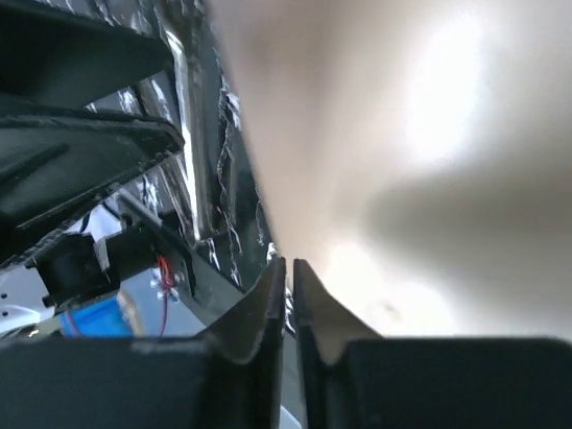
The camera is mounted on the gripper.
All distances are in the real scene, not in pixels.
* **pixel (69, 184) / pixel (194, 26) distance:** 21.3 cm.
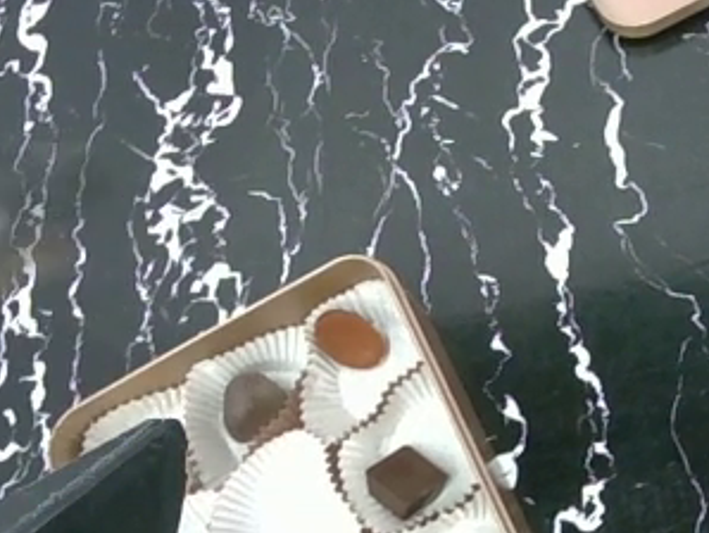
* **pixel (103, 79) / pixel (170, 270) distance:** 16.0 cm.
